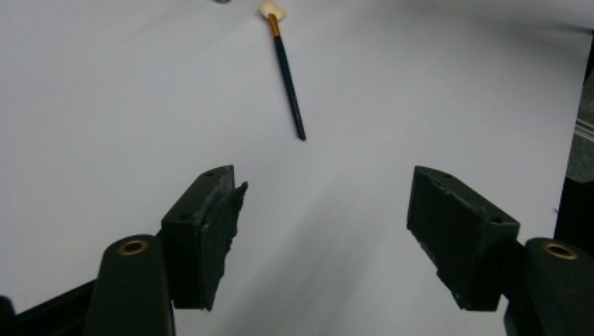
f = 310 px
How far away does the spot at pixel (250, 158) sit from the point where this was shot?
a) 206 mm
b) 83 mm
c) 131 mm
a)

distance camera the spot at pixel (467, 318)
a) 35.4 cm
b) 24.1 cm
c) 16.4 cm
c)

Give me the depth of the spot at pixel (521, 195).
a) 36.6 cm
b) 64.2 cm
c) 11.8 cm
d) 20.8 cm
d)

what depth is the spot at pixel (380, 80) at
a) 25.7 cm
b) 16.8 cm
a)

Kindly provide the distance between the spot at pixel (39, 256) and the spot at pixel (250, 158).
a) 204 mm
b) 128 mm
b)

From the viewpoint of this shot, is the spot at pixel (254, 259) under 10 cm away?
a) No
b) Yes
a)

